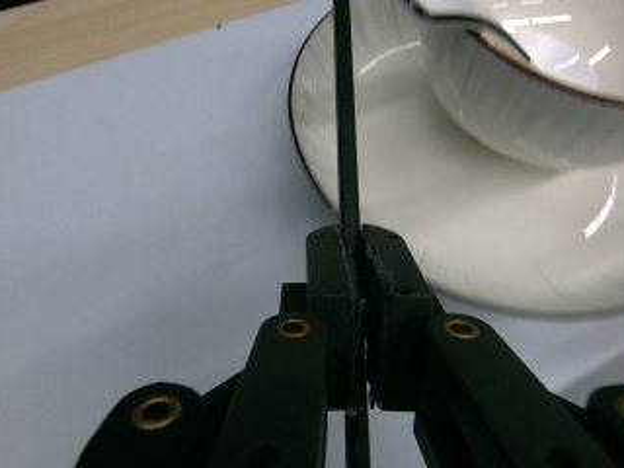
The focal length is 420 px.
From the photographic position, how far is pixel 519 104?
131 millimetres

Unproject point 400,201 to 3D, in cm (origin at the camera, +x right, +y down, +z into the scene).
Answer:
(3.8, -1.4, 17.9)

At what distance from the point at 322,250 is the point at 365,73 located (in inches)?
5.53

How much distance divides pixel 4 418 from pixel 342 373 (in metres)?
0.144

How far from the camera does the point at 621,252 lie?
0.544 feet

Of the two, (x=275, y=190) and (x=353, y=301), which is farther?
(x=275, y=190)

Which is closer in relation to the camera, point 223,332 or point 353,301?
point 353,301

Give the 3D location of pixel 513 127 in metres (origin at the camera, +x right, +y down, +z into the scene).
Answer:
(0.068, -0.036, 0.141)

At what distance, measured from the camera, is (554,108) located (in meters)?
0.125

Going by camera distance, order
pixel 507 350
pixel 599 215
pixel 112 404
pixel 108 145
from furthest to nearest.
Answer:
pixel 108 145 > pixel 599 215 > pixel 112 404 > pixel 507 350

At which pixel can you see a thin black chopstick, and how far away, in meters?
[346,117], 0.116 meters

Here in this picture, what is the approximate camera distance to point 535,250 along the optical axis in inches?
6.73

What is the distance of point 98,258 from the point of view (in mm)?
177

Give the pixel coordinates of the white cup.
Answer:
(584, 88)

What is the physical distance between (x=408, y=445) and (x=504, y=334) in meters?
0.057

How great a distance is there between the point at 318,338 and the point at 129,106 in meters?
0.186

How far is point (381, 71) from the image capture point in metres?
0.208

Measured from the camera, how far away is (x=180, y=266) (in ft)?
0.577

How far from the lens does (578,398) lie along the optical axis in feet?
0.506
